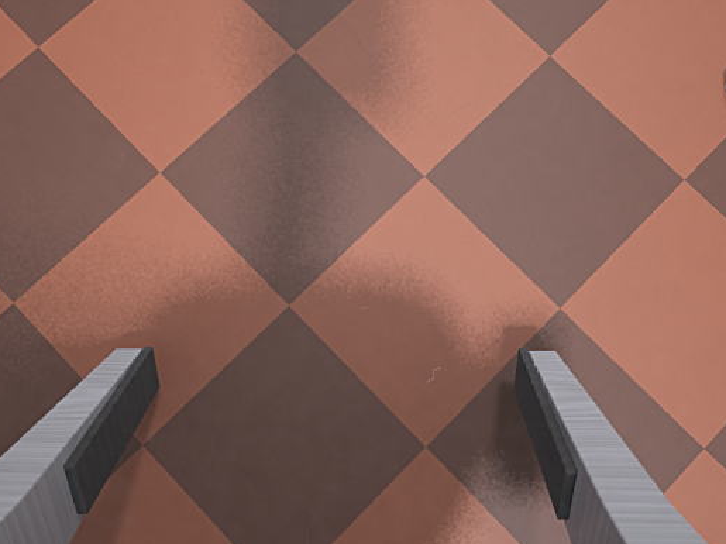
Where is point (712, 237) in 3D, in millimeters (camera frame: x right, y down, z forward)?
(83, -8, 141)

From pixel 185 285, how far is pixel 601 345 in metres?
0.10

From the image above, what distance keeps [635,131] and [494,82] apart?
36mm

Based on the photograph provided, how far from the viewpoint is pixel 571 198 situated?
142 mm

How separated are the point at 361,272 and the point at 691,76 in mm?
96

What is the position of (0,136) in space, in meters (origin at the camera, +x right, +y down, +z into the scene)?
(-0.086, -0.032, 0.144)

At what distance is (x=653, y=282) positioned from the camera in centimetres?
13.9

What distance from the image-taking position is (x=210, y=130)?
0.474 ft

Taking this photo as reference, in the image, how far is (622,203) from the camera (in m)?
0.14

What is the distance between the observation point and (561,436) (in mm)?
100

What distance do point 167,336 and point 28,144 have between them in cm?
5.7

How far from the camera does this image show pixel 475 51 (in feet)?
0.49

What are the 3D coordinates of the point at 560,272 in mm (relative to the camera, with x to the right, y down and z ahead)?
(46, 0, 140)

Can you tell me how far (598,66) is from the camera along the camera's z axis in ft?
0.49

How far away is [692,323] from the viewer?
5.43 inches

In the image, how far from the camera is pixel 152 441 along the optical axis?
5.22 inches

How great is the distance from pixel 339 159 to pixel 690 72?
0.09m

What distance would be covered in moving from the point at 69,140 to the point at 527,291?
0.375 feet
